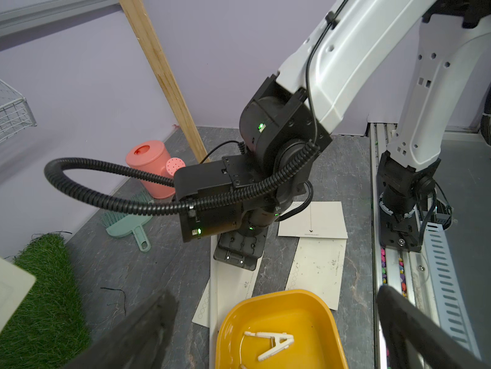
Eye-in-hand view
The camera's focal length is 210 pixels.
The left/right gap between the gripper fingers and the wooden post measures 192 mm to the left.
The gripper, to aim squarely at the wooden post, must move in the image up.
Seen from the camera, the wooden post lies at a depth of 290 mm.
